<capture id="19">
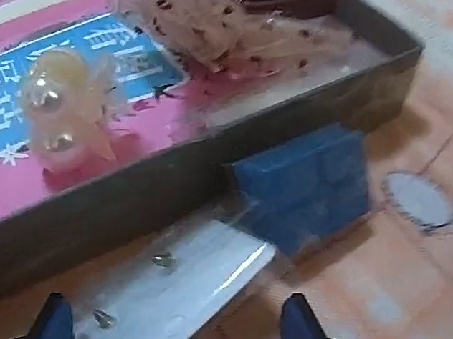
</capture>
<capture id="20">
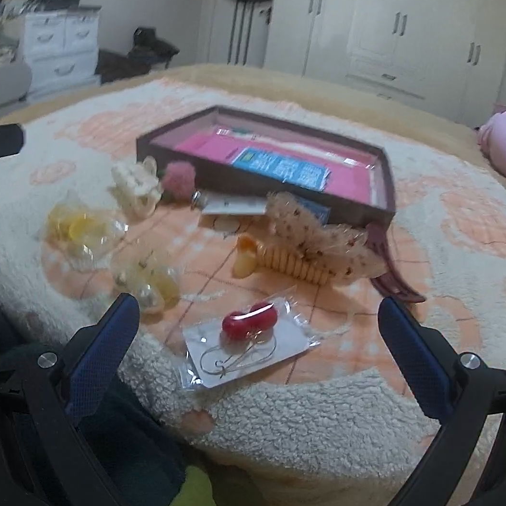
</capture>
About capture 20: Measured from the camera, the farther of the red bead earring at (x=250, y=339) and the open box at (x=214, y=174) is the open box.
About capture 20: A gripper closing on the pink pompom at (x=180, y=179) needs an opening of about 35 millimeters.
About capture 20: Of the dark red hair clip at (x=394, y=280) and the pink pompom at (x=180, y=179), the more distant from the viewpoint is the pink pompom.
